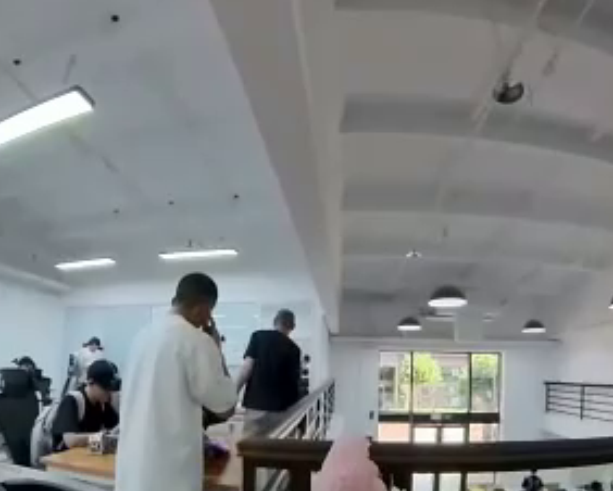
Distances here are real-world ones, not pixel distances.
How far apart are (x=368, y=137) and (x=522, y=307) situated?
5.776m

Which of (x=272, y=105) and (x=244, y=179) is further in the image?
(x=244, y=179)

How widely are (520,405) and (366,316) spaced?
427.0cm

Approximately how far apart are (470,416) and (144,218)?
8.057 meters

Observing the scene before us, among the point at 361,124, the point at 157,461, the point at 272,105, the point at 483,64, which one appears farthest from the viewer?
the point at 361,124

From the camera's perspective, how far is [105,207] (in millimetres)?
5147

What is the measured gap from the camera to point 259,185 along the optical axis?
487.3 cm

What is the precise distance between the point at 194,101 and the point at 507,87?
9.096 ft

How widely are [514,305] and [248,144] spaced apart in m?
6.607

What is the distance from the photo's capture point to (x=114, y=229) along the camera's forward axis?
5.803 metres

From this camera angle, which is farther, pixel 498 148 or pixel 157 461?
pixel 498 148

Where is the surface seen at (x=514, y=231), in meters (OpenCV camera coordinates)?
(3.579, -0.418, 5.321)

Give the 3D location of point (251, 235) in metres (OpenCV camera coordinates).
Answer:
(-1.004, -0.193, 6.090)

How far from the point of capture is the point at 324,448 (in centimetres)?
77.2

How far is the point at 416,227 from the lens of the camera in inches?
219.92

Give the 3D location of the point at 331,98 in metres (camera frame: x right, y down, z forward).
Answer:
(0.233, -1.429, 3.253)

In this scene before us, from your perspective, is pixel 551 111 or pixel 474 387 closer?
pixel 551 111

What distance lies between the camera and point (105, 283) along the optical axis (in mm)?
5999

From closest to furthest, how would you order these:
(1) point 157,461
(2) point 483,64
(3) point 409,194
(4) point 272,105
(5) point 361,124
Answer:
1. (1) point 157,461
2. (4) point 272,105
3. (2) point 483,64
4. (5) point 361,124
5. (3) point 409,194

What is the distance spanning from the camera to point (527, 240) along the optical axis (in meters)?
5.470

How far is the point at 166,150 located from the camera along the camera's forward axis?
406.8 centimetres

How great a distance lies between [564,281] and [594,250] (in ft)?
3.783

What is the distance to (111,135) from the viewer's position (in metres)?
3.680
